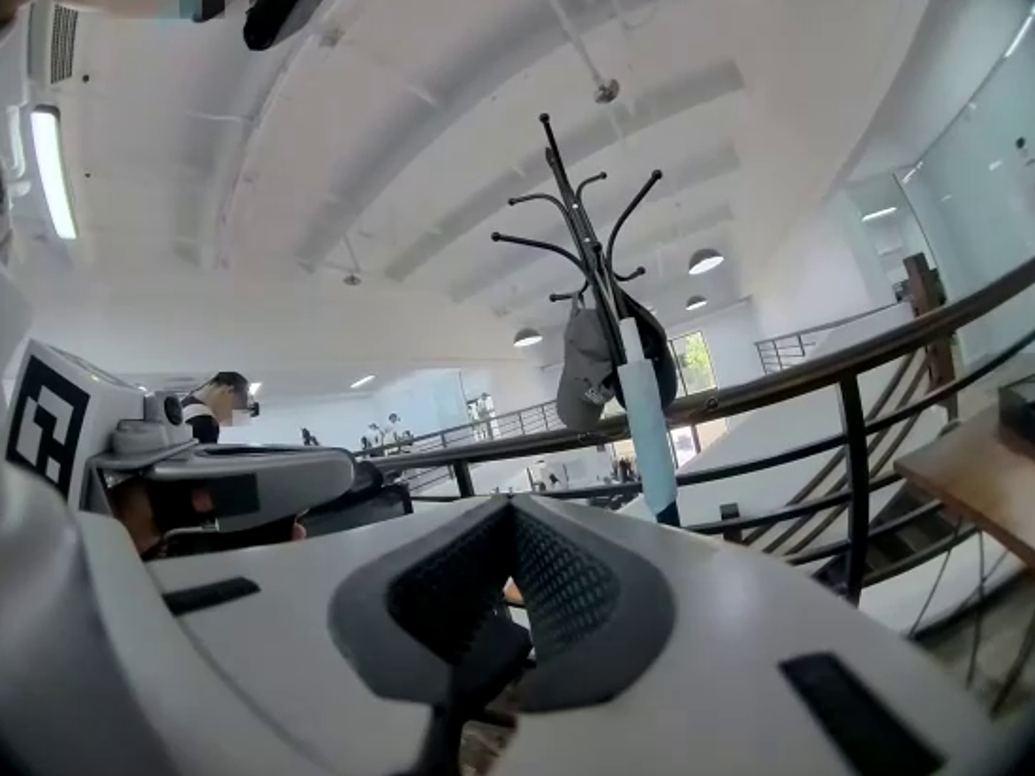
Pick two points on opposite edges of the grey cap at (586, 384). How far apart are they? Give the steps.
Real span ≈ 25.9 cm
Edges: (581, 429), (596, 313)
Apparent span = sqrt((596 - 581)^2 + (429 - 313)^2) = 117 px
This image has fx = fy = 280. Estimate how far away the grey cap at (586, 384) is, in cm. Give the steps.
Depth = focal length * real span / apparent span = 280 * 25.9 / 117 = 62.0 cm
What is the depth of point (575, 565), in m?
0.071
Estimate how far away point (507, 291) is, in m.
5.489
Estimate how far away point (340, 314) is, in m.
4.507
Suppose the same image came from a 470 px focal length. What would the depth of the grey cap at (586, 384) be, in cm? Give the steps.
Depth = focal length * real span / apparent span = 470 * 25.9 / 117 = 104.0 cm
